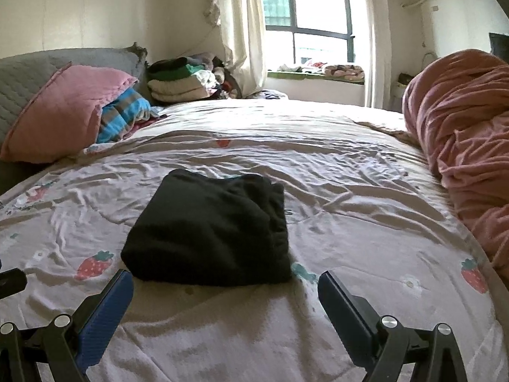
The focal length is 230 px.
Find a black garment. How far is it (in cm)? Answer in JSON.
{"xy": [213, 235], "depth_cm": 25.9}
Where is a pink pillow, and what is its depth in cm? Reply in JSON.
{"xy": [63, 114], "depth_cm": 62.0}
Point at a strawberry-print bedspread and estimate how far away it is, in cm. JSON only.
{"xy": [358, 218], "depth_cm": 33.6}
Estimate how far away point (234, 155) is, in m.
0.573
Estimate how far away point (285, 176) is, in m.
0.466
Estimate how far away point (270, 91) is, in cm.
229.0
